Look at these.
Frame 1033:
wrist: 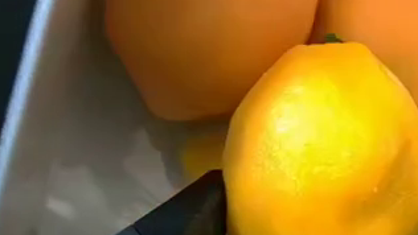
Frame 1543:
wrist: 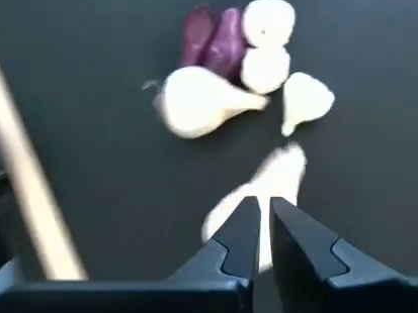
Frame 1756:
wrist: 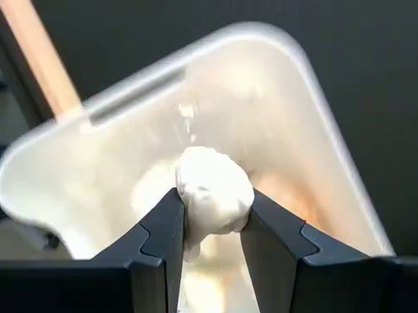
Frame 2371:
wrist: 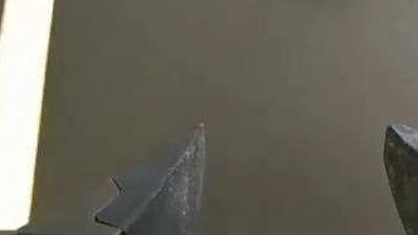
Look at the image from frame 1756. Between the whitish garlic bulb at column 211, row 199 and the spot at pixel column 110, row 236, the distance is 12.7 cm.
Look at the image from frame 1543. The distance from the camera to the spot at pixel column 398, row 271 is 20.9 cm.
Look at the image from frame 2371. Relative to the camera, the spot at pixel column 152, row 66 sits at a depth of 20.2 cm.
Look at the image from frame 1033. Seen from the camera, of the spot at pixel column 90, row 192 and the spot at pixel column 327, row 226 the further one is the spot at pixel column 90, row 192.
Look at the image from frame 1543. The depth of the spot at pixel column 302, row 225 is 8.0 cm.
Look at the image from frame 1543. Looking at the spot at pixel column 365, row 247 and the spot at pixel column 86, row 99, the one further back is the spot at pixel column 86, row 99.
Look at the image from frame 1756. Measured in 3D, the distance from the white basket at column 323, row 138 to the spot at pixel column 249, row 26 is 9.7 cm.
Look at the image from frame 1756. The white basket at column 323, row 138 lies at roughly 21.3 cm from the camera.
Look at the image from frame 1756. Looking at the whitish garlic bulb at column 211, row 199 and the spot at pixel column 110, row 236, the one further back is the spot at pixel column 110, row 236.
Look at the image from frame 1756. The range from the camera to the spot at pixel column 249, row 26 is 20.4 cm.
